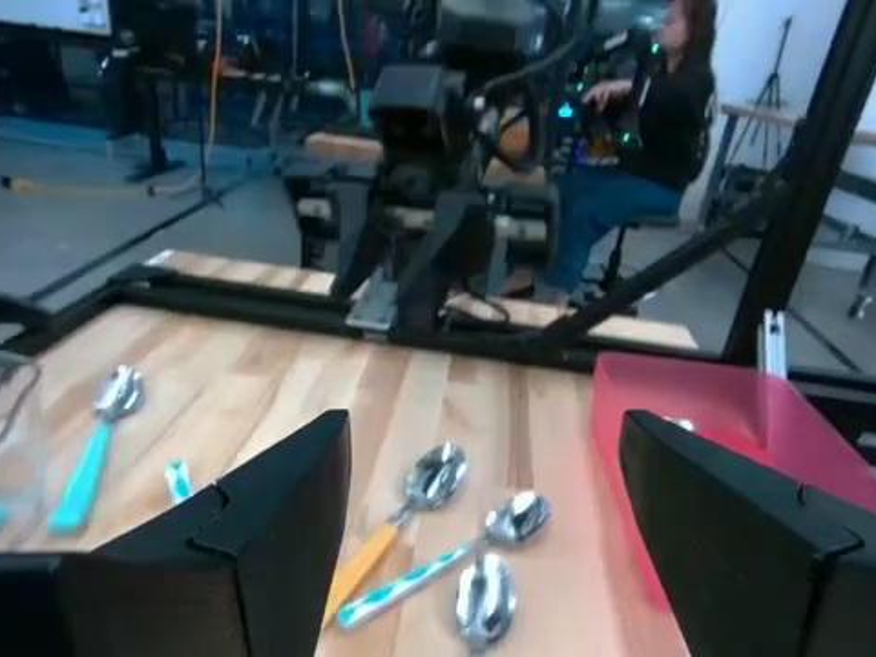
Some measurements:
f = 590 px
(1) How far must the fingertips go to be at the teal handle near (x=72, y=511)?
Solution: ~39.2 centimeters.
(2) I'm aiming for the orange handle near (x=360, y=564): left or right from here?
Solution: Left.
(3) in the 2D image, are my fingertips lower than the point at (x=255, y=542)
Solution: No.
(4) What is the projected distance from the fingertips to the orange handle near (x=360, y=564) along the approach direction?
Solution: ~21.8 centimeters.
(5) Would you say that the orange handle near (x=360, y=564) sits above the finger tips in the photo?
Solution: No.
